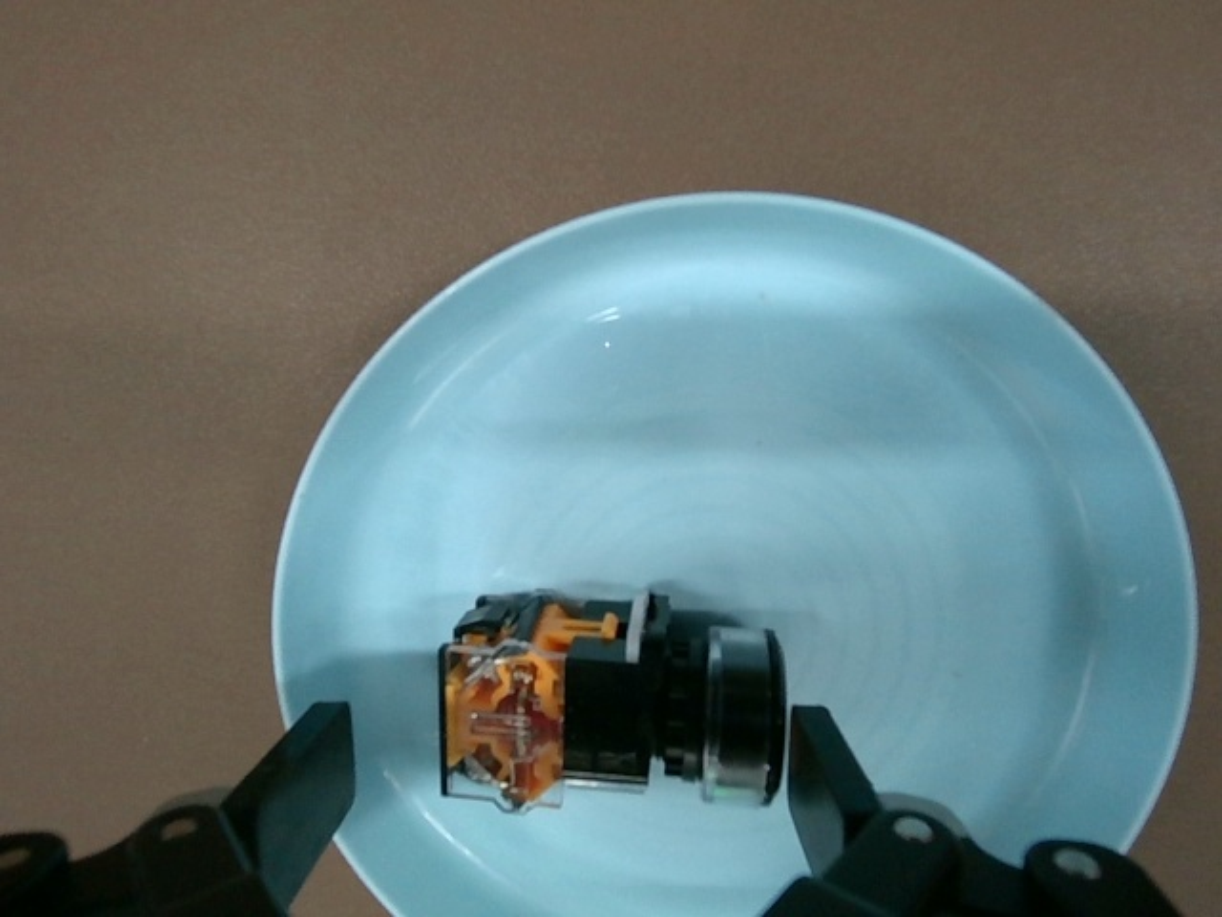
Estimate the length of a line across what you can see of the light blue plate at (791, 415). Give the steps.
Real size ~ 17.8 cm
Opposite edges: (275, 635), (1166, 473)
Apparent size = sqrt((1166 - 275)**2 + (635 - 473)**2) = 906 px
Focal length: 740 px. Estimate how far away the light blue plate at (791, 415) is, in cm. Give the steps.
Depth = focal length * real size / apparent size = 740 * 17.8 / 906 = 14.5 cm
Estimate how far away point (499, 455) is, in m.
0.159
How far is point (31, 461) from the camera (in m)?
0.171
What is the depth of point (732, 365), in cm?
15.3
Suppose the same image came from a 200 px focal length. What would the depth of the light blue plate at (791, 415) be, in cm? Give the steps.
Depth = focal length * real size / apparent size = 200 * 17.8 / 906 = 3.9 cm
